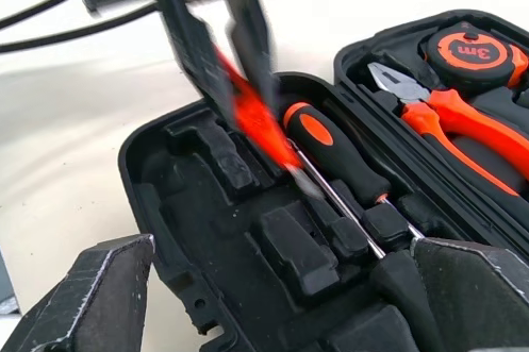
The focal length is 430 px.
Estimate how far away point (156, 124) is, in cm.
24.6
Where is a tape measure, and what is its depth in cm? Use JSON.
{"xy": [469, 60], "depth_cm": 27.4}
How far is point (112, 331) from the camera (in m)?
0.07
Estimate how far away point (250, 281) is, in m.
0.21
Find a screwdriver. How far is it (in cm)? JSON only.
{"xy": [309, 127], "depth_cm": 24.7}
